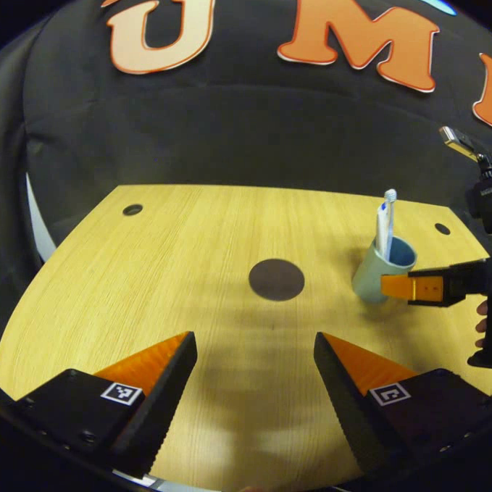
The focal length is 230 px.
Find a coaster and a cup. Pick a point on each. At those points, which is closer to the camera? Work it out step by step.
Coaster: pixel (276, 279), depth ≈ 33.1 cm
Cup: pixel (383, 268), depth ≈ 26.0 cm
Comparison: 26.0 < 33.1
Closer: cup
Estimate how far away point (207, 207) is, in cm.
48.3
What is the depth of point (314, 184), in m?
0.56
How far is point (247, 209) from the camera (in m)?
0.48
